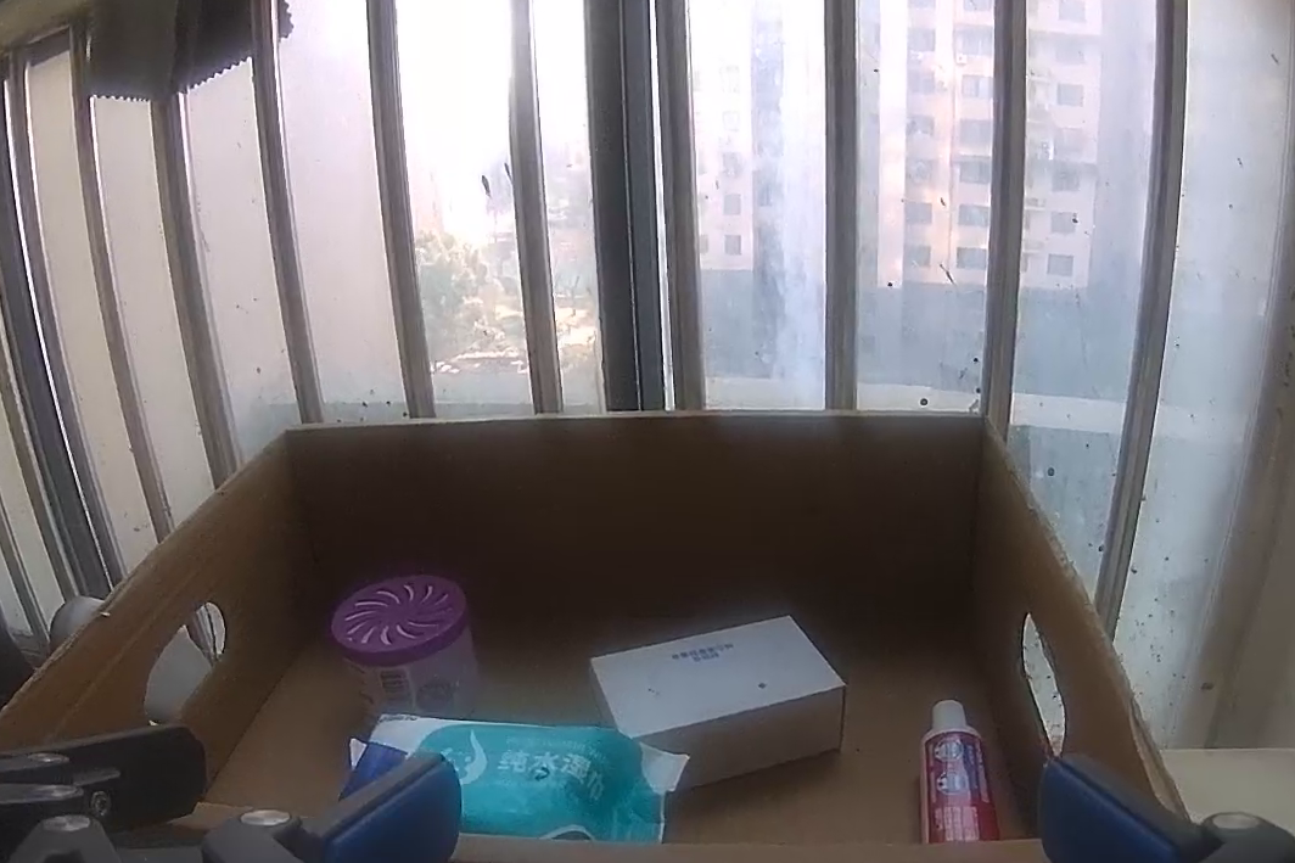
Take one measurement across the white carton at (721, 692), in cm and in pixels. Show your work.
True size ~ 7.1 cm
Edges: (705, 632), (743, 776)
Size in pixels = sqrt((743 - 705)**2 + (776 - 632)**2) = 149 px
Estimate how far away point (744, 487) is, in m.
0.48
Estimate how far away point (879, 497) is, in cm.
48.4
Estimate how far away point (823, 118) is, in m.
0.68
